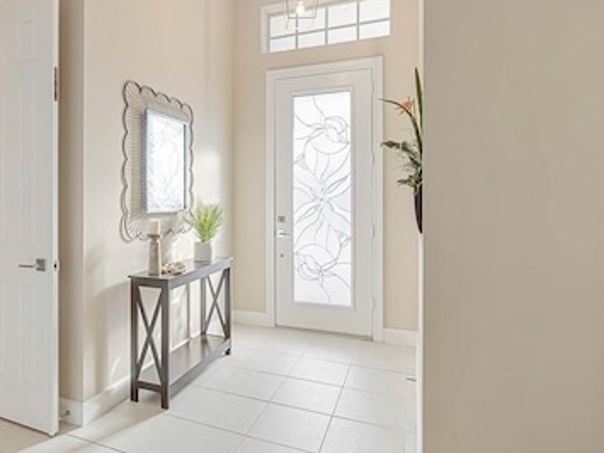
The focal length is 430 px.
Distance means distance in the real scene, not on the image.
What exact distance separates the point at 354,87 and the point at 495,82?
8.00 feet

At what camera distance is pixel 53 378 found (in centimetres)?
218

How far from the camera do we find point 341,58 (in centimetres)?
405

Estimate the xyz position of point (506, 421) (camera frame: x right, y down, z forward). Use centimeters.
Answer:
(71, 70, 179)

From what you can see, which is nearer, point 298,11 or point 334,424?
point 334,424

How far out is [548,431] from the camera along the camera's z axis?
5.78 ft

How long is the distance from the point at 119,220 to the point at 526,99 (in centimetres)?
220

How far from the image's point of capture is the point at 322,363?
3515mm

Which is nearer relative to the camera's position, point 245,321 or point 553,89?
point 553,89

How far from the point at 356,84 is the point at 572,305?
2806 millimetres

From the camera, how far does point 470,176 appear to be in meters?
1.74

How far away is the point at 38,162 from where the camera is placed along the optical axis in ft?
6.90

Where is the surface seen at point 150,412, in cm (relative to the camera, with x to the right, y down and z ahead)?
(-93, 111, 255)

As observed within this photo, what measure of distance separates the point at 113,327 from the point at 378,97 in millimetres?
2900

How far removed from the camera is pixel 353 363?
11.7ft

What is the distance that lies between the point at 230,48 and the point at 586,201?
351 cm

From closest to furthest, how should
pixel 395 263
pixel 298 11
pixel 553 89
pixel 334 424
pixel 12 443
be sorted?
pixel 553 89 < pixel 12 443 < pixel 334 424 < pixel 298 11 < pixel 395 263

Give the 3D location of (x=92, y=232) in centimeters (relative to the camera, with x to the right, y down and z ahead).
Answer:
(-123, 4, 235)

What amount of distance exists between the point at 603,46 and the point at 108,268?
8.28 ft

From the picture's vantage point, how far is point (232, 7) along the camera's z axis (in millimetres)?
4242

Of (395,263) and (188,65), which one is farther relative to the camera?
(395,263)

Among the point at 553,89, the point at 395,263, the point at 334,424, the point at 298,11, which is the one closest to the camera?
the point at 553,89

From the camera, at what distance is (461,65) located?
172 centimetres
